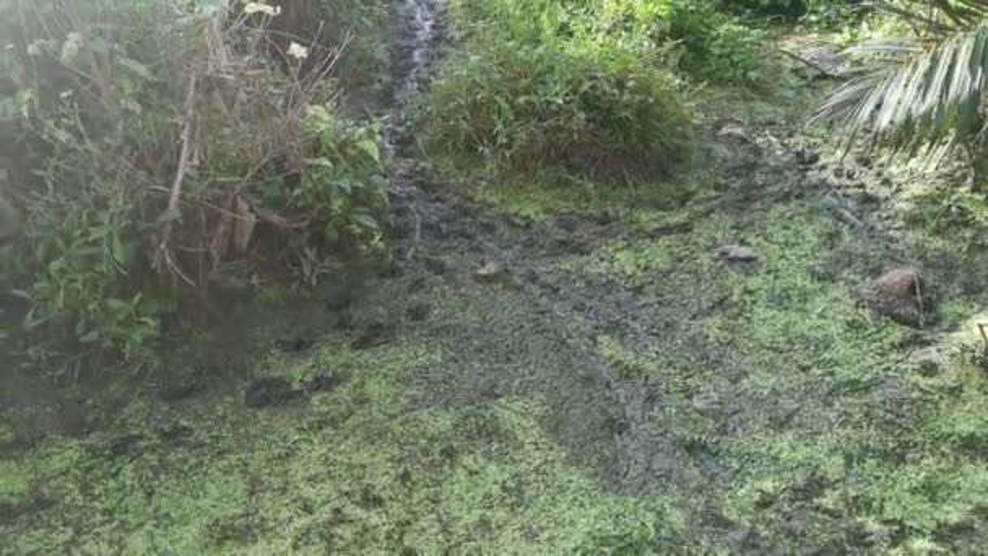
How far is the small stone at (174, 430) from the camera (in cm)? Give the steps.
Endpoints: (156, 435), (191, 427)
Actual size ≈ 10.0 cm
Apparent size = √((191 − 156)² + (435 − 427)²) = 36 px
Focal length ≈ 930 px
Depth = focal length × actual size ÷ apparent size = 930 × 10.0 ÷ 36 = 258.3 cm
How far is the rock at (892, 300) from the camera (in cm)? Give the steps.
Endpoints: (861, 297), (932, 297)
Actual size ≈ 22.9 cm
Apparent size = 932 − 861 = 71 px
Depth = focal length × actual size ÷ apparent size = 930 × 22.9 ÷ 71 = 300.0 cm
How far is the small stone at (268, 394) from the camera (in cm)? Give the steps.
Endpoints: (244, 399), (299, 392)
Actual size ≈ 16.8 cm
Apparent size = √((299 − 244)² + (399 − 392)²) = 55 px
Depth = focal length × actual size ÷ apparent size = 930 × 16.8 ÷ 55 = 284.1 cm
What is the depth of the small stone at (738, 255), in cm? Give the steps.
Endpoints: (718, 253), (758, 255)
Actual size ≈ 14.7 cm
Apparent size = √((758 − 718)² + (255 − 253)²) = 40 px
Depth = focal length × actual size ÷ apparent size = 930 × 14.7 ÷ 40 = 341.8 cm
